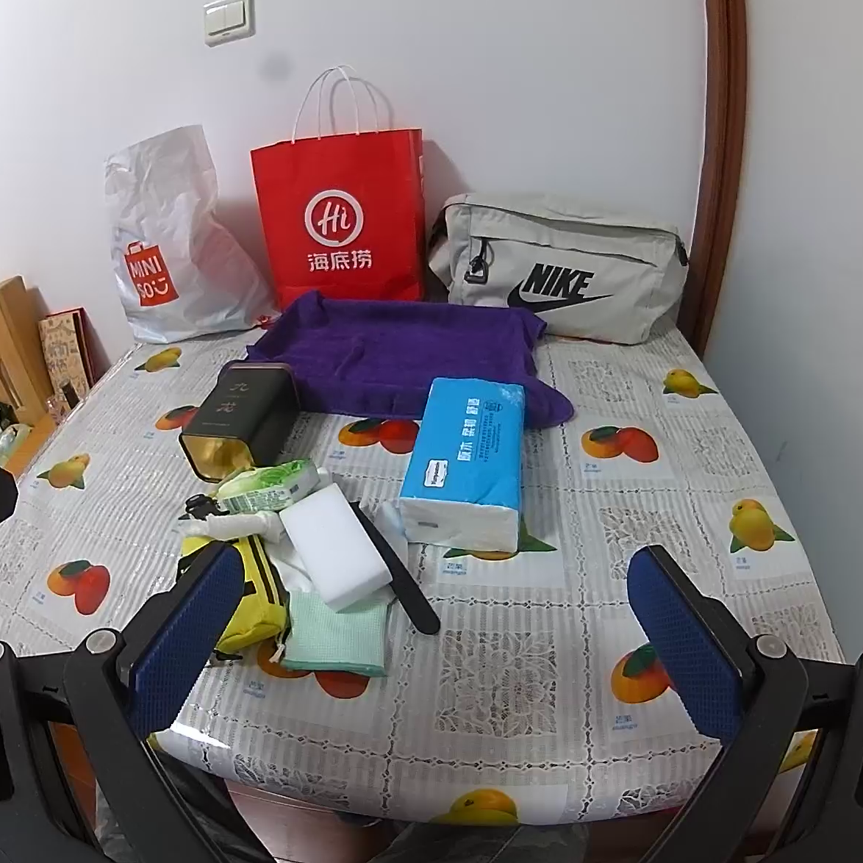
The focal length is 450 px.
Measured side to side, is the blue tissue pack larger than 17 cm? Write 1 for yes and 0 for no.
0
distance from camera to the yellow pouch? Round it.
Relative to the camera, the yellow pouch sits at a depth of 26 cm.
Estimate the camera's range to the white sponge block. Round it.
The white sponge block is at a depth of 29 cm.
